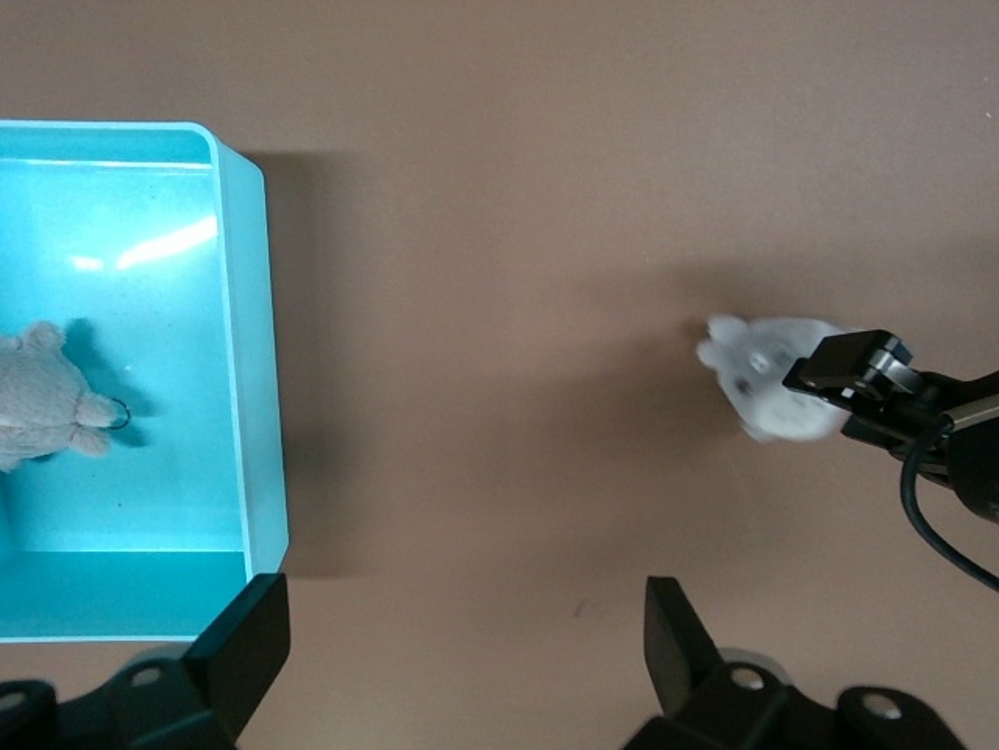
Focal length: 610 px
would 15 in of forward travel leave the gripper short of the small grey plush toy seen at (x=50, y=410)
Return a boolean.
false
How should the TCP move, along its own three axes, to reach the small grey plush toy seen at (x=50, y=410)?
11.7 in left; 0.8 in up; 9.6 in forward
